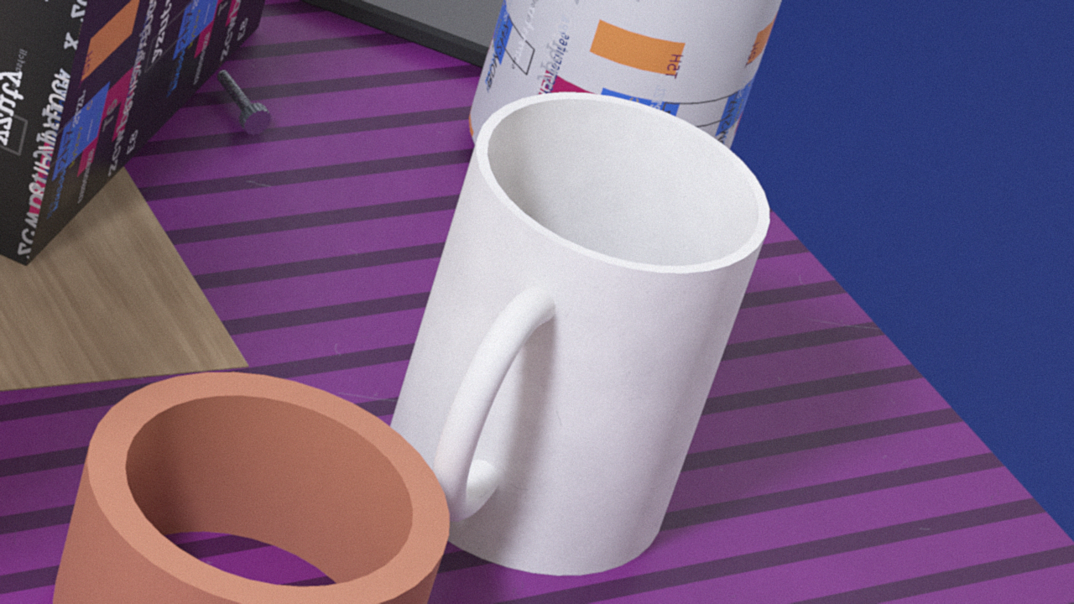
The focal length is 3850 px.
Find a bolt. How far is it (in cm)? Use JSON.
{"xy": [250, 112], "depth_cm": 120.6}
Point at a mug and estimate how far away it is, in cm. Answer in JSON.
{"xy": [573, 336], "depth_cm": 102.6}
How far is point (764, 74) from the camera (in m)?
3.04
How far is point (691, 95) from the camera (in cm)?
119.0
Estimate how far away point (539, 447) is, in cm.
104.7
